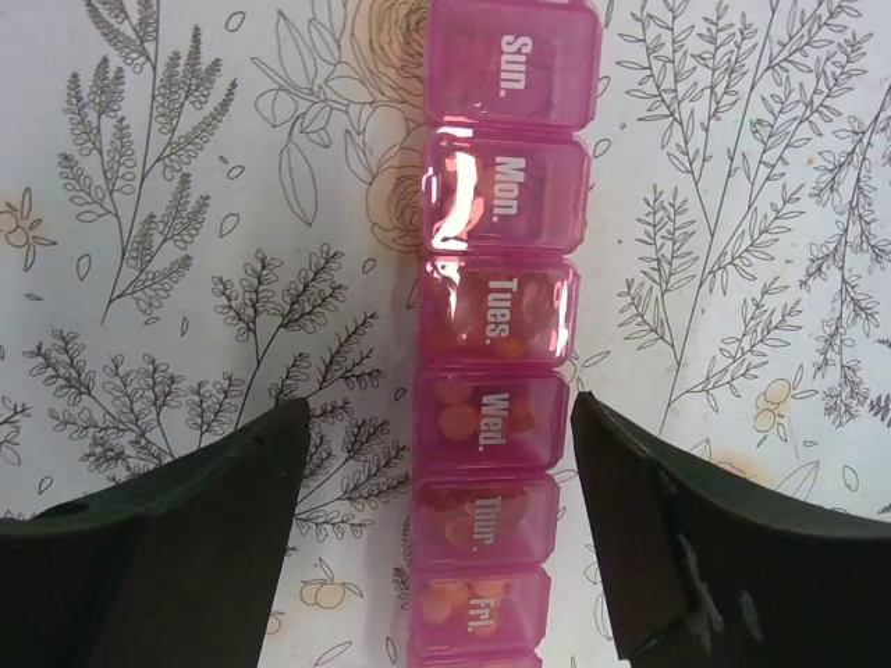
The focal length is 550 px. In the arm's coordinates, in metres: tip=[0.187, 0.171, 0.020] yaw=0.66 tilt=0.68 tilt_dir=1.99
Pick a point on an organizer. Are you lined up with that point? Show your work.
Organizer: pixel (499, 362)
Going straight down, the gripper lands at: (440, 410)
Error right in the picture ≈ 0.011 m
Error up in the picture ≈ 0.016 m
Picture right, in the arm's axes = (cos(yaw), sin(yaw)) = (cos(0.66), sin(0.66)) = (0.790, 0.613)
Picture up, in the arm's axes = (-sin(yaw), cos(yaw)) = (-0.613, 0.790)
Move = error right × picture right + error up × picture up = 0.011 × (0.790, 0.613) + 0.016 × (-0.613, 0.790) = (-0.001, 0.019) m
Target = tip + move = (0.187, 0.171) + (-0.001, 0.019) = (0.186, 0.190) m
Length of the move = √((-0.001)² + 0.019²) = 0.019 m
Lined up (within 0.02 m)? 0.019 < 0.02, so yes
